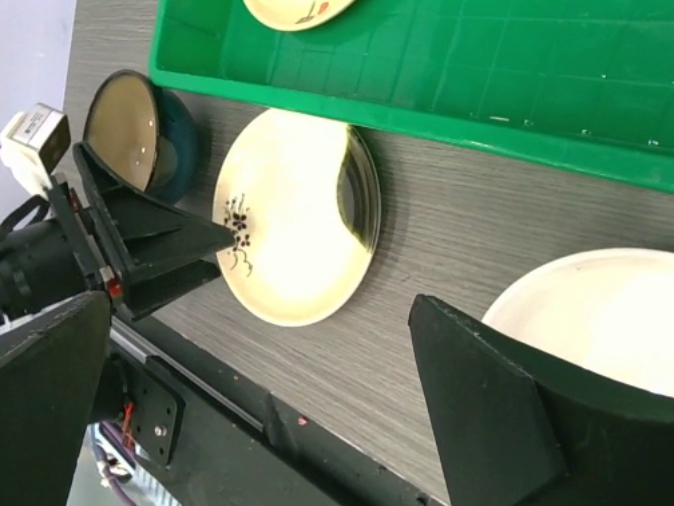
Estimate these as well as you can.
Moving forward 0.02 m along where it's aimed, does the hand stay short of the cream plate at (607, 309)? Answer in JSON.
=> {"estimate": true}
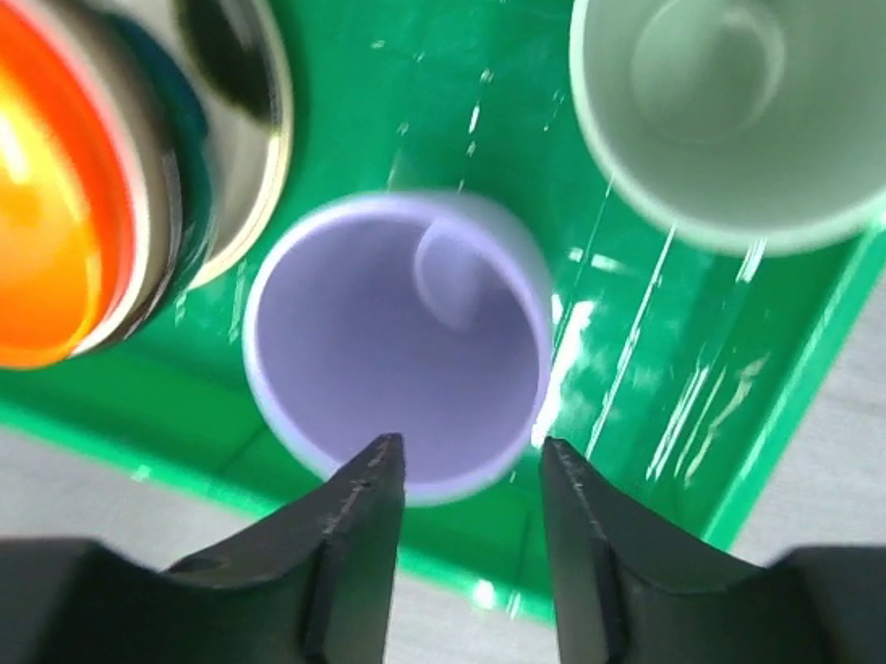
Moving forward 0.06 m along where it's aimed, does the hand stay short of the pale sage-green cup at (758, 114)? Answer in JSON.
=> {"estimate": true}
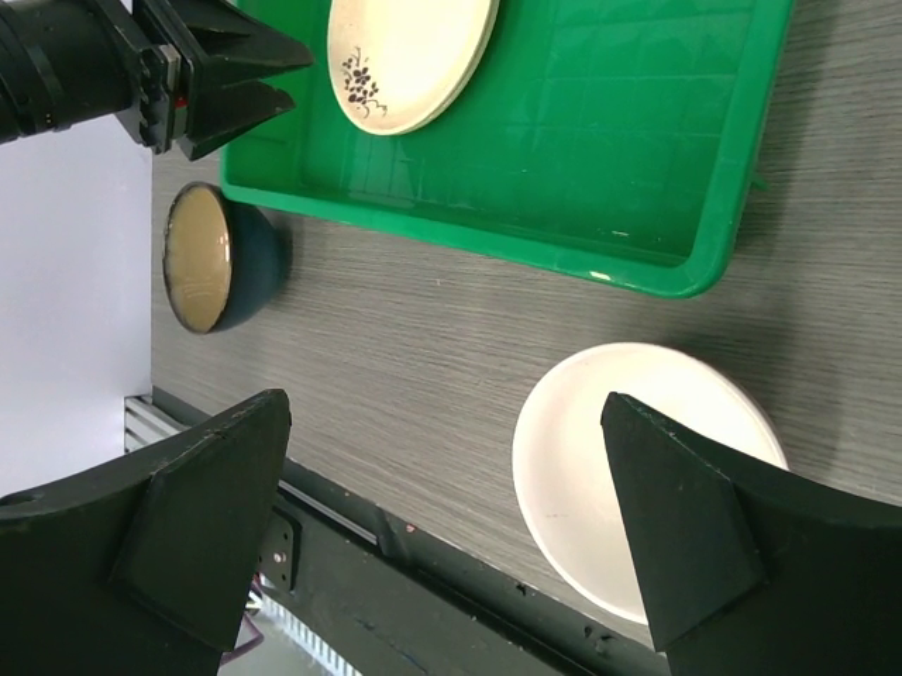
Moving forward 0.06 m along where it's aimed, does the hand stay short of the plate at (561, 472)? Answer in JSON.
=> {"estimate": false}
